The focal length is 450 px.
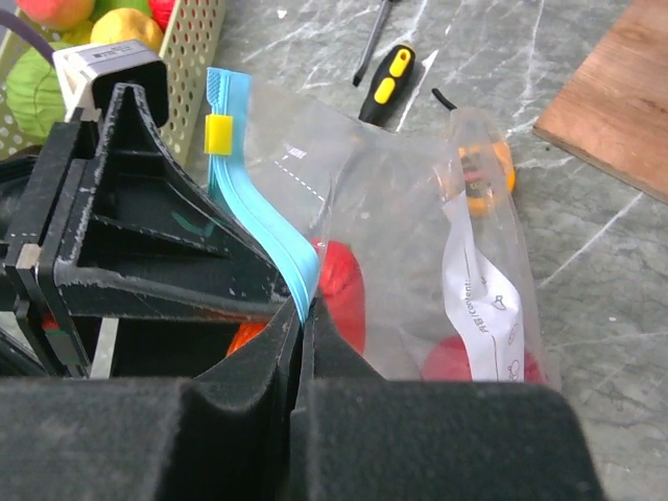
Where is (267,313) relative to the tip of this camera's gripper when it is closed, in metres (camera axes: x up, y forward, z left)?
(-0.004, 0.009, 0.014)

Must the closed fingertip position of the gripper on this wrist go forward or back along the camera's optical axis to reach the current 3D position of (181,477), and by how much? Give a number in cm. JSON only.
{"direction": "back", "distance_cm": 11.5}

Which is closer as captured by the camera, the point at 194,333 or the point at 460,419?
the point at 460,419

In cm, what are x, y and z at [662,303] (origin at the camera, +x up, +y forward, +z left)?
(-3.7, 32.2, -23.2)

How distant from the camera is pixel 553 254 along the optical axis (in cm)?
34.9

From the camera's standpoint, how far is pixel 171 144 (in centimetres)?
42.5

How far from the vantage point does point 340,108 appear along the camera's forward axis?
0.433 m

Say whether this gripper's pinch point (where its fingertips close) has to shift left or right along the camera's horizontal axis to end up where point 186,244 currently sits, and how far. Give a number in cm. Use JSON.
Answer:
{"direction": "left", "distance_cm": 4.4}

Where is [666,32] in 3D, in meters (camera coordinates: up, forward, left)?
(0.175, 0.365, -0.266)

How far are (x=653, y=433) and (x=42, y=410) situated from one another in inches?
14.68

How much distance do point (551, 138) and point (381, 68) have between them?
0.157 m

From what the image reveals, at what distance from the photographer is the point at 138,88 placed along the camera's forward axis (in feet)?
0.614

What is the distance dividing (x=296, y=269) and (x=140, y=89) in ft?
0.375

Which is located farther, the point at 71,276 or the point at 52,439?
the point at 71,276

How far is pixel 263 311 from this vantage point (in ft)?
0.519

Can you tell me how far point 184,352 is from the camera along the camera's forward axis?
186 millimetres

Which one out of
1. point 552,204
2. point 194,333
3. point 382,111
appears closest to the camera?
point 194,333

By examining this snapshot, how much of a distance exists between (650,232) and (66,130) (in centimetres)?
37.8

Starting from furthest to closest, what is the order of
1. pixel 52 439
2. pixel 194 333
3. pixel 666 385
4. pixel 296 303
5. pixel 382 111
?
pixel 382 111 → pixel 666 385 → pixel 194 333 → pixel 296 303 → pixel 52 439

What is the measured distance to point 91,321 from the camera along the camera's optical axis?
0.507ft

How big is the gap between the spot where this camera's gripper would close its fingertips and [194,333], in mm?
63

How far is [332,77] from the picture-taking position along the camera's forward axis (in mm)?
447

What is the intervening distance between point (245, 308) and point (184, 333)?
1.77 inches

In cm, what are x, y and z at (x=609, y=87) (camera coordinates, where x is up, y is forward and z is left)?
(13.1, 36.4, -22.0)

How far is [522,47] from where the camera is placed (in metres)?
0.406

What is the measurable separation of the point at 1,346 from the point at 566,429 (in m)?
0.552

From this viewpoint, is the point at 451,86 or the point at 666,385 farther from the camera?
the point at 451,86
